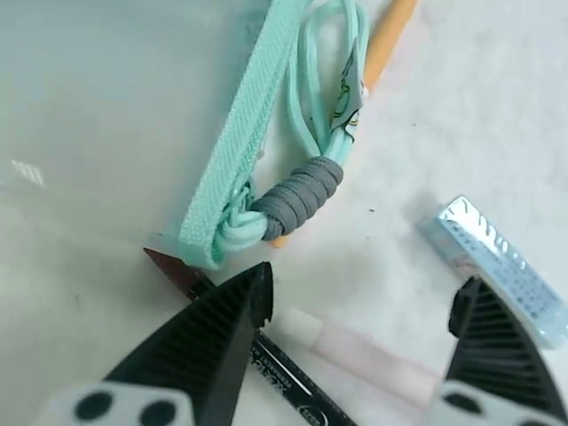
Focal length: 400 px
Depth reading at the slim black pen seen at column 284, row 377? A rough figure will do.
14 centimeters.
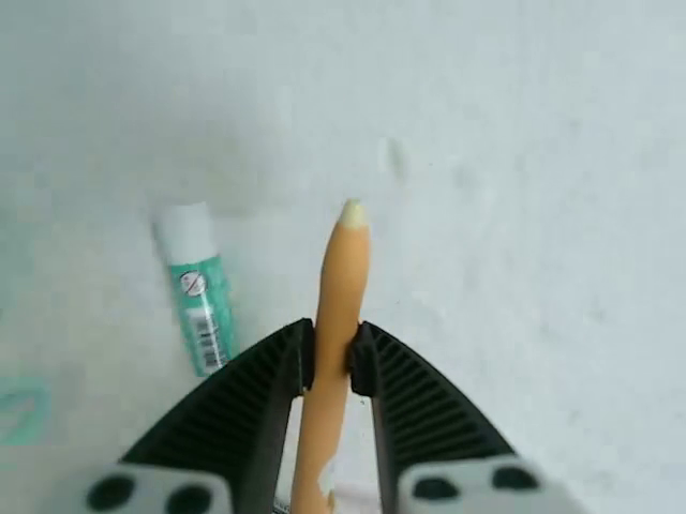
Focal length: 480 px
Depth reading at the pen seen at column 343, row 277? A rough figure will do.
13 centimeters.
